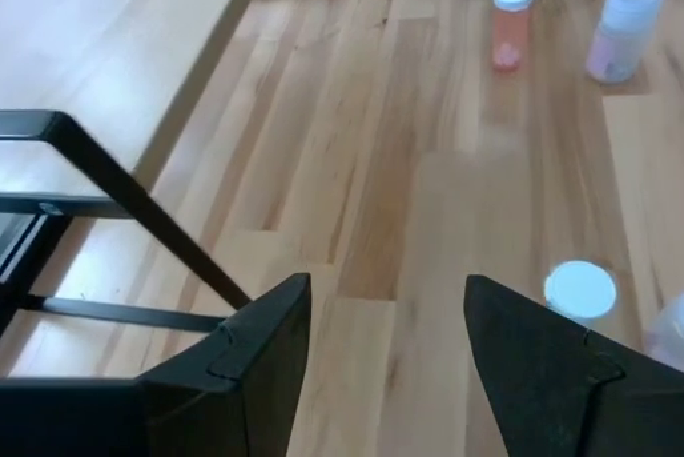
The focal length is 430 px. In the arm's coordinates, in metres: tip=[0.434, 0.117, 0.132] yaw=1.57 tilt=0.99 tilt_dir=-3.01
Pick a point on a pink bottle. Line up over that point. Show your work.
Pink bottle: pixel (506, 37)
Going straight down, the gripper lands at: (433, 414)
Error right in the picture ≈ 0.085 m
Error up in the picture ≈ 0.256 m
Picture right, in the arm's axes = (cos(yaw), sin(yaw)) = (cos(1.57), sin(1.57)) = (0.001, 1.000)
Picture up, in the arm's axes = (-sin(yaw), cos(yaw)) = (-1.000, 0.001)
Move = error right × picture right + error up × picture up = 0.085 × (0.001, 1.000) + 0.256 × (-1.000, 0.001) = (-0.256, 0.085) m
New position = tip + move = (0.434, 0.117) + (-0.256, 0.085) = (0.178, 0.202) m
Length of the move = √((-0.256)² + 0.085²) = 0.270 m
Lined up to begin with (within 0.02 m)? 0.270 ≥ 0.02, so no
